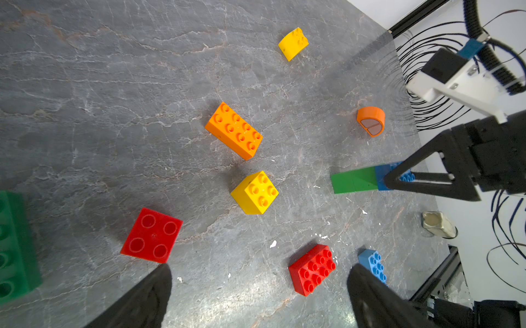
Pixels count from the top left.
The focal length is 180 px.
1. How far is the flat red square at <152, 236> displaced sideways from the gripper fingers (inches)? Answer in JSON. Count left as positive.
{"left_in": 3.2}
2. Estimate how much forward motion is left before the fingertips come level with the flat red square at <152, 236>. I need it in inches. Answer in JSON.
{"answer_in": 1.5}
